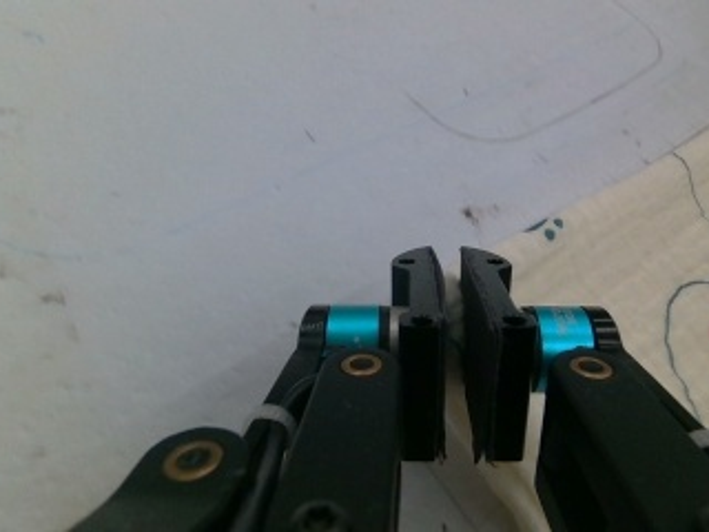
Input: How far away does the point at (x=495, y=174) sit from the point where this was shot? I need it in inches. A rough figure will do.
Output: 6 inches
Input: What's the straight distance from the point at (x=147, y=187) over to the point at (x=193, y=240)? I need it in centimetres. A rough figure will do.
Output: 2 centimetres
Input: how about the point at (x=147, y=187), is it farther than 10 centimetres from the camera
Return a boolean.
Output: true
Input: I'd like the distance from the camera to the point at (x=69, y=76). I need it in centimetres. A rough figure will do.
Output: 16 centimetres
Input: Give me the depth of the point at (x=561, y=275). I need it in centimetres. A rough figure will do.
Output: 13 centimetres
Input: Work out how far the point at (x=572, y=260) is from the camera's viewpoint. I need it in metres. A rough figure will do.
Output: 0.14 metres
